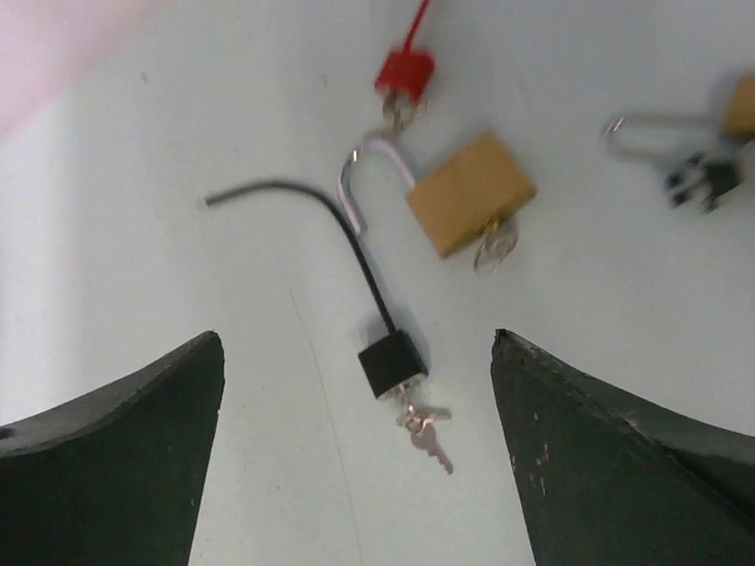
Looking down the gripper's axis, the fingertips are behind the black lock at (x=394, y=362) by 7.6 cm.
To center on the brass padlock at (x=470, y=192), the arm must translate right.
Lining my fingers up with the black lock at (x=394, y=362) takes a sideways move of 2.2 cm to the right.
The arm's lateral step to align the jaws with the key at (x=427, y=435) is 4.1 cm to the right.
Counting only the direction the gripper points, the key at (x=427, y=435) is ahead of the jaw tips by 3.9 cm.
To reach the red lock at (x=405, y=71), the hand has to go right.
